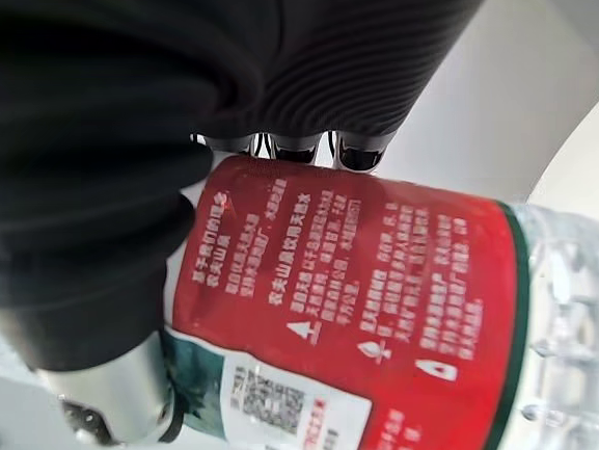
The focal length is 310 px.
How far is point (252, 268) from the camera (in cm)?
7.2
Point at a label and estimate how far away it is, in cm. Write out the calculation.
Location: (355, 295)
Opposite edges: (175, 295), (509, 356)
Size in pixels = sqrt((509 - 175)^2 + (356 - 295)^2) = 340 px
True size: about 7.1 cm
Distance = focal length * true size / size in pixels = 310 * 7.1 / 340 = 6.5 cm
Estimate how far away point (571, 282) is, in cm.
6.7
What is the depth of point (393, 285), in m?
0.07
